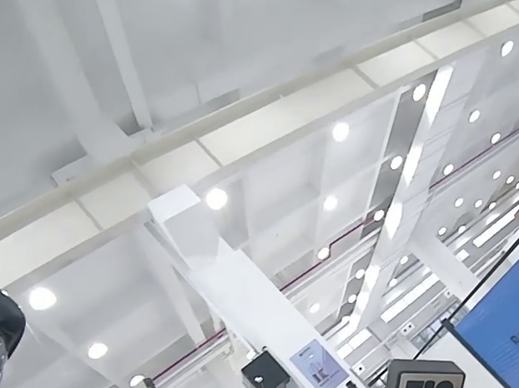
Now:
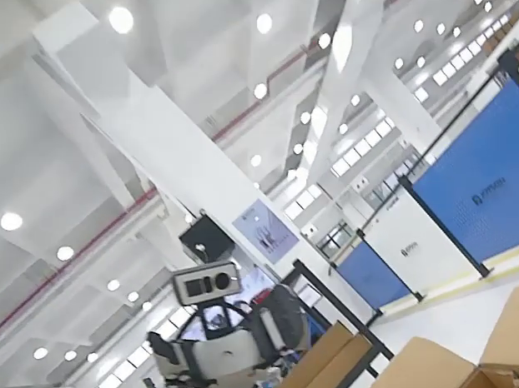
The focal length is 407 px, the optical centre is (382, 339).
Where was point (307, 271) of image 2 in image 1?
out of view
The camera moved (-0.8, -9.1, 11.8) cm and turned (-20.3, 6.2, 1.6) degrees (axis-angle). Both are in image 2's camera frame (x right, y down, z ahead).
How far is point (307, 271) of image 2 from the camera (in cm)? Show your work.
Match in image 1: out of view, so can't triangulate
Estimated depth ≈ 116.2 cm
